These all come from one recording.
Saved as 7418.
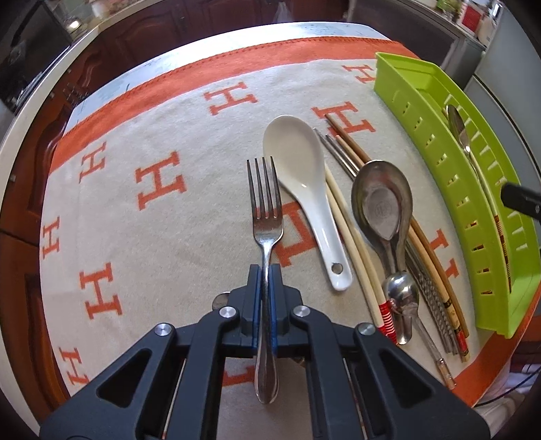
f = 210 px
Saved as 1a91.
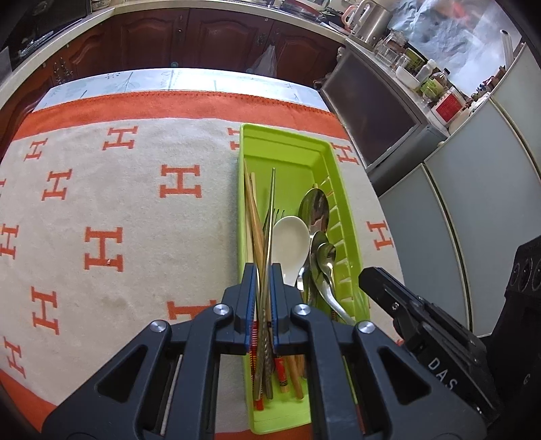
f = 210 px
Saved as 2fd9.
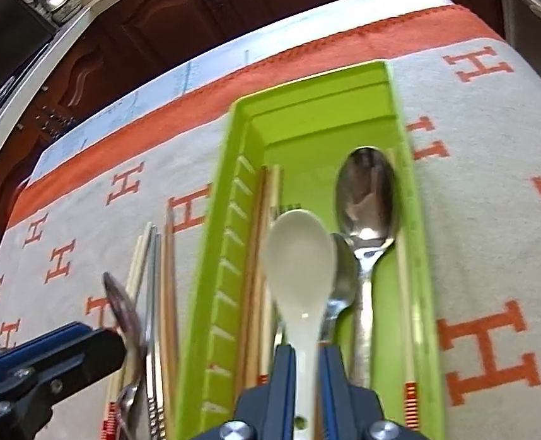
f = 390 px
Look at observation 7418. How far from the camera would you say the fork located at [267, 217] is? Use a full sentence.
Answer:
The fork located at [267, 217] is at a depth of 0.141 meters.
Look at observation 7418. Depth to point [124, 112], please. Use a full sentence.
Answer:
The image puts point [124, 112] at a depth of 0.193 meters.
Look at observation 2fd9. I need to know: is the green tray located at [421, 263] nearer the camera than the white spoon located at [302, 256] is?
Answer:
yes
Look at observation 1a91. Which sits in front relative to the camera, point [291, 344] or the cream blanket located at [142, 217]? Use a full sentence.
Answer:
Comparing point [291, 344] with the cream blanket located at [142, 217], the nearer to the camera is point [291, 344].
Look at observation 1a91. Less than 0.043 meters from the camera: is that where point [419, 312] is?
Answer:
no
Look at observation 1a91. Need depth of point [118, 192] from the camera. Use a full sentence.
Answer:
Relative to the camera, point [118, 192] sits at a depth of 0.184 meters.
